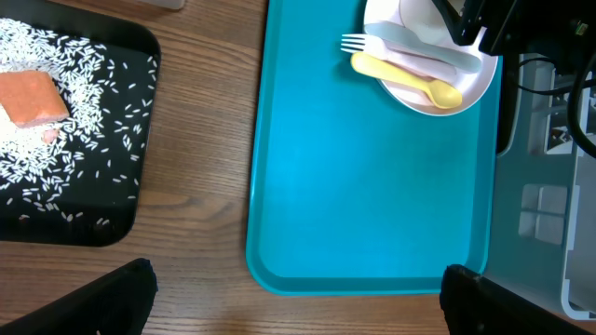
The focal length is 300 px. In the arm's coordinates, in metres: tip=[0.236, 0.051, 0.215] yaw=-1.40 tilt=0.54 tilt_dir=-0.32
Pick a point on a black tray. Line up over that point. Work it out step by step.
Black tray: at (96, 196)
Where the gripper would land: (238, 202)
Error right in the image ≈ -0.130 m
Error up in the image ≈ 0.008 m
Image right, in the arm's axes = (cos(yaw), sin(yaw)) = (cos(-1.40), sin(-1.40)) = (0.170, -0.985)
Image up, in the arm's axes = (-sin(yaw), cos(yaw)) = (0.985, 0.170)
Move = error right · image right + error up · image up = -0.130 · (0.170, -0.985) + 0.008 · (0.985, 0.170) = (-0.014, 0.129) m
Target = tip + move = (0.236, 0.051) + (-0.014, 0.129) = (0.222, 0.180) m
Distance to move = √((-0.014)² + 0.129²) = 0.130 m
Lined up to begin with (within 0.02 m)? 0.130 ≥ 0.02, so no
